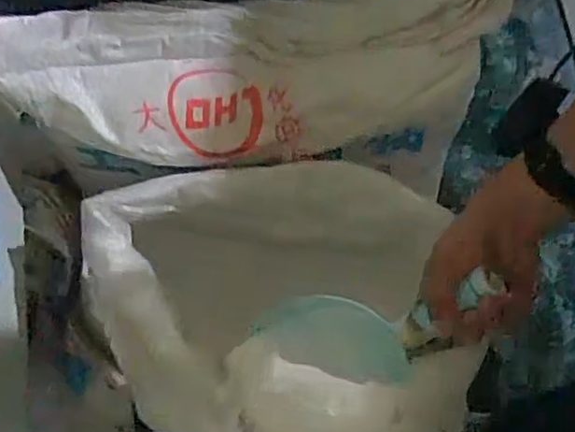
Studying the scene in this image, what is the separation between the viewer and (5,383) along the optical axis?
2.634 feet

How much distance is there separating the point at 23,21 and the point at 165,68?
5.21 inches

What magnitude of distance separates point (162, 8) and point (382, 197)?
29.9 cm

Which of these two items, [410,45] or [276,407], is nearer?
[276,407]

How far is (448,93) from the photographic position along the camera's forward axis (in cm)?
70.0

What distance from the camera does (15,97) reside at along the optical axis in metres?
0.593

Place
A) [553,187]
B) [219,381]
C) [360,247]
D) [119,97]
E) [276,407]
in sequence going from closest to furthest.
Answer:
[553,187]
[276,407]
[219,381]
[119,97]
[360,247]

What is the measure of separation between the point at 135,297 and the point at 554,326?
0.372 m

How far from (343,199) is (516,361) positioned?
0.270 metres

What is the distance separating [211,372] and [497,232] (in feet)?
0.944

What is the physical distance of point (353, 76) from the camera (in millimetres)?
689

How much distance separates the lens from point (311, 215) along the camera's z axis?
2.275ft

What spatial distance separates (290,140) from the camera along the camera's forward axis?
0.689 m

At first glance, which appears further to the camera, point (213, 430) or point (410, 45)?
point (410, 45)

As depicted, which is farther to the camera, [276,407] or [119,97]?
[119,97]

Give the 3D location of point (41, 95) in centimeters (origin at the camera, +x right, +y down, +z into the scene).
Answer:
(-22.8, -11.1, 59.7)

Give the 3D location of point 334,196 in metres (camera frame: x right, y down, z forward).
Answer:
(0.054, -0.020, 0.676)

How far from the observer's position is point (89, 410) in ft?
2.791

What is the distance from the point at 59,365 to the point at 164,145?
1.248 ft

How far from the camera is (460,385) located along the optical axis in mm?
484

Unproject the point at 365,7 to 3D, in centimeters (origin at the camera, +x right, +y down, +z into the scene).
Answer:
(8.5, -22.0, 66.1)

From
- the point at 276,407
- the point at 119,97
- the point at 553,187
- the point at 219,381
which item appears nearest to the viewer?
the point at 553,187

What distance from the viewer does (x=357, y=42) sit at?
675 mm
